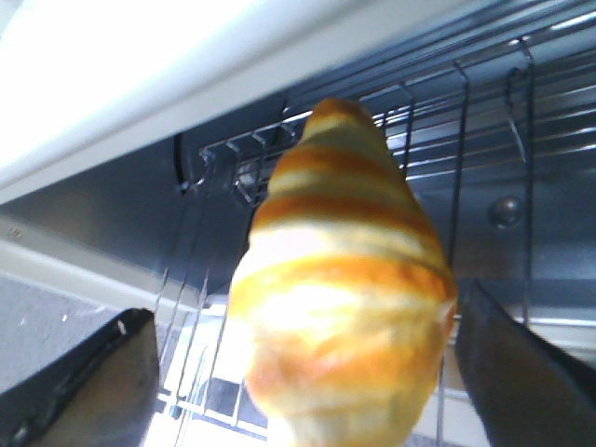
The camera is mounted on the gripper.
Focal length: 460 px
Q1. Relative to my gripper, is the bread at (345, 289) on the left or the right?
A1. Right.

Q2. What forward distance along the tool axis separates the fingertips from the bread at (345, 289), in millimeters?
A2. 10 millimeters.

